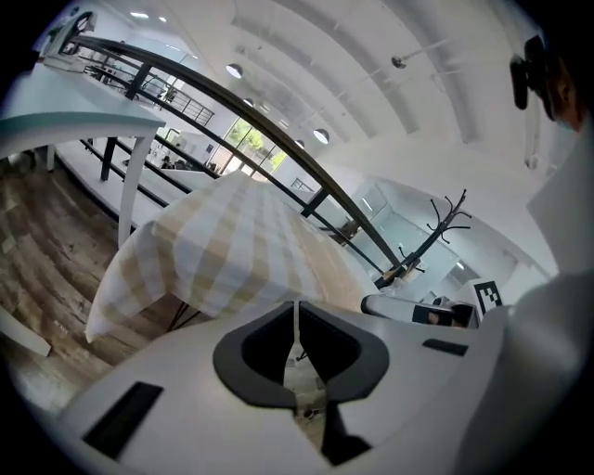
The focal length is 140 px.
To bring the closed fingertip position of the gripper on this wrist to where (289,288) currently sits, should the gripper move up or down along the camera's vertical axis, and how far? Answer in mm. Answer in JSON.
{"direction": "down", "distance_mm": 34}

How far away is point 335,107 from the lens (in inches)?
121.52

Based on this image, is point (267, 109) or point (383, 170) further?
point (267, 109)

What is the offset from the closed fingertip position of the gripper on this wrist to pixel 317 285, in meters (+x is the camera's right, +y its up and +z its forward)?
(0.040, -0.056, 0.183)

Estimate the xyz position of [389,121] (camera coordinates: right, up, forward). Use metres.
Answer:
(2.231, 2.705, 2.423)

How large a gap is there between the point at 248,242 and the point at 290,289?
0.108m

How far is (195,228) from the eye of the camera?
0.554 feet

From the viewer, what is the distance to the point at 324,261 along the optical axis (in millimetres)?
452

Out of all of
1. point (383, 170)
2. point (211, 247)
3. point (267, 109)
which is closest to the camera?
point (211, 247)

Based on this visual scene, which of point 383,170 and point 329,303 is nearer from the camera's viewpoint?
point 329,303

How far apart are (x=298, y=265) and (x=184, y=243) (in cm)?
21.7

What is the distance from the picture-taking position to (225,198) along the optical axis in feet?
0.963

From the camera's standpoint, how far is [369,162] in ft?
10.316

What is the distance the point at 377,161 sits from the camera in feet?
9.733

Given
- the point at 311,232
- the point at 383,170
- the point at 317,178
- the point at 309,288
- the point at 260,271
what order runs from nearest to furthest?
the point at 260,271, the point at 309,288, the point at 311,232, the point at 317,178, the point at 383,170

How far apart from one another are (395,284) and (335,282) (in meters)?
0.773

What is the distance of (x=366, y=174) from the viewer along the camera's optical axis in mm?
3160

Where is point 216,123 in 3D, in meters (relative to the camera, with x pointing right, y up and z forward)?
(-3.190, 4.503, 4.325)

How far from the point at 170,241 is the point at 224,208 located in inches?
5.21

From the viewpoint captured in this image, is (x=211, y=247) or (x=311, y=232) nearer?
(x=211, y=247)

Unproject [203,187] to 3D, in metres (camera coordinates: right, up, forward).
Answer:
(-0.196, 0.101, 0.259)

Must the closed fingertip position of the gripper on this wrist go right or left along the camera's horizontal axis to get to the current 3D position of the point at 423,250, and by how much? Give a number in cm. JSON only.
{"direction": "right", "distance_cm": 90.7}

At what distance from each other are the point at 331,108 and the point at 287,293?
4968mm

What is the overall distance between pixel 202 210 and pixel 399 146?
4041 millimetres

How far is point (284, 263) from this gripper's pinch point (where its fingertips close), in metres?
0.161

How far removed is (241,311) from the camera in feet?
0.807

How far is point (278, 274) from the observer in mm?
228
